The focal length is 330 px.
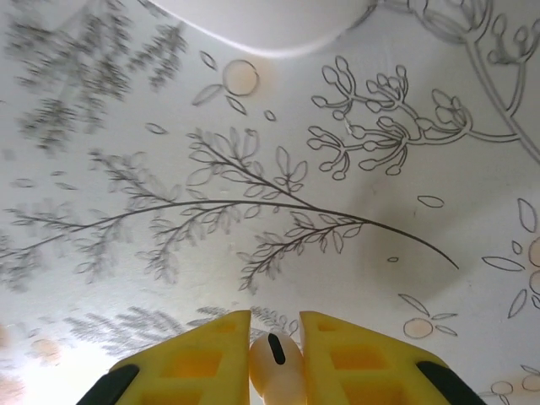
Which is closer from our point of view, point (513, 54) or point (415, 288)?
point (513, 54)

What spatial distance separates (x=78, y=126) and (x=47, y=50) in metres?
0.021

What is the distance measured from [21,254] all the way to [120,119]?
0.066 m

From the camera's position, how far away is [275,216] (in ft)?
0.312

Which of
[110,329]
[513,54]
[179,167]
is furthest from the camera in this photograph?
[110,329]

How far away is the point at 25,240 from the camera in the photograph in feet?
0.369

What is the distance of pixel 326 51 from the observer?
0.257ft

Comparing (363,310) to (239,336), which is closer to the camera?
(239,336)

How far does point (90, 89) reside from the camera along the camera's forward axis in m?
0.090

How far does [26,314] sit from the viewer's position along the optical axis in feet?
0.410

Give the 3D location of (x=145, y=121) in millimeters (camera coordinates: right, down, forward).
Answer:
(-35, -22, 91)

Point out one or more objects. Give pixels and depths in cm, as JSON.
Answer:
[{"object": "floral table", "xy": [337, 212], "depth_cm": 9.2}]

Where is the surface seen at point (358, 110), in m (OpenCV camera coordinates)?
(0.021, -0.023, 0.082)

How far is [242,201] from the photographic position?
9.5 centimetres

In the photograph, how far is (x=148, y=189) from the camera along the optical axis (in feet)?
0.323

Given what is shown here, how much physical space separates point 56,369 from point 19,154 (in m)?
0.090

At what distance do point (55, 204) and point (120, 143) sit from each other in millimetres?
34

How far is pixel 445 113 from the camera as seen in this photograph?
7.9 centimetres
